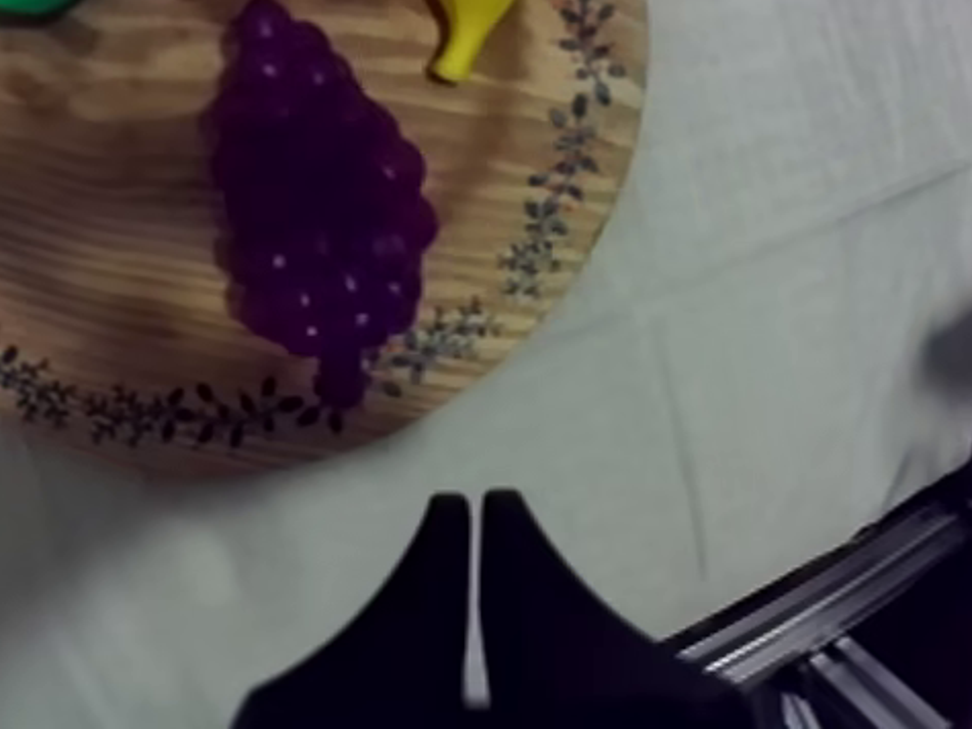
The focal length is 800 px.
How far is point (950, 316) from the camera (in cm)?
36.0
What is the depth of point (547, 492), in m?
0.33
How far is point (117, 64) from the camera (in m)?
0.25
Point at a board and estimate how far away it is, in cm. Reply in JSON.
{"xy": [37, 207], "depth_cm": 25.8}
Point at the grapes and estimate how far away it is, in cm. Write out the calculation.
Location: (318, 216)
Edge pixels: (224, 213), (422, 183)
Span in the image = √((422 − 224)² + (213 − 183)²) = 200 px
Actual span ≈ 6.3 cm
Distance from the camera = focal length × actual span / span in the image = 800 × 6.3 / 200 = 25.2 cm
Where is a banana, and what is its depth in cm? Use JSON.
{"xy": [471, 9], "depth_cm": 25.9}
